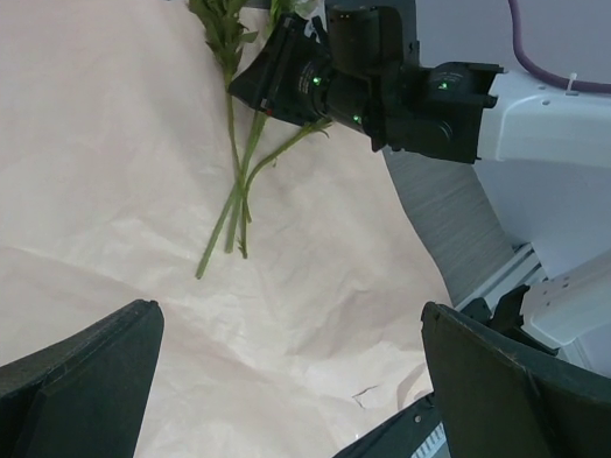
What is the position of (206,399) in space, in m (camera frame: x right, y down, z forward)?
(-0.093, 0.161, 0.425)

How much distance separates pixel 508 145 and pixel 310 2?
0.36 m

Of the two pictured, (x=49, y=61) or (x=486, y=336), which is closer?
(x=486, y=336)

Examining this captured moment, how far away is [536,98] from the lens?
34.8cm

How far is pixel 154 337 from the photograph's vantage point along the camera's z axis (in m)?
0.14

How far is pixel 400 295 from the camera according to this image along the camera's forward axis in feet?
1.93

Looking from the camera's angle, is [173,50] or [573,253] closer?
[173,50]

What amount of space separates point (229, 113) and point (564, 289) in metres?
0.42

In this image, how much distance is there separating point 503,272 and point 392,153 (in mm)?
285

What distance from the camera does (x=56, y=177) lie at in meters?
0.41

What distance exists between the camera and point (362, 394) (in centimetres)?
50.2

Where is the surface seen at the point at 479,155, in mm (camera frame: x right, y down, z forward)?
(143, -60, 379)

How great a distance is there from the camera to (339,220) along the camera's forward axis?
1.941ft

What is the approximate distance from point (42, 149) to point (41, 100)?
5.0 cm

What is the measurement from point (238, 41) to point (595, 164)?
40.8 centimetres

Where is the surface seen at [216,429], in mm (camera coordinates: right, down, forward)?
(-83, 187, 416)

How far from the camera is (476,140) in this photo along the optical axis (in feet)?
1.23

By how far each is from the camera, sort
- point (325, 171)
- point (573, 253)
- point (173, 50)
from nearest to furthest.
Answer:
point (173, 50)
point (325, 171)
point (573, 253)

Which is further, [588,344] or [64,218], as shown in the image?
[588,344]

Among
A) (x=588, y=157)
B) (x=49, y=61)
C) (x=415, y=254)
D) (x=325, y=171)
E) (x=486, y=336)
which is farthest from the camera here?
(x=415, y=254)

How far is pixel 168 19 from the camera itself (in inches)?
21.17

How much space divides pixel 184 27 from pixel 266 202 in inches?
9.00

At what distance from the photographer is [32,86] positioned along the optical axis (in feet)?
1.40
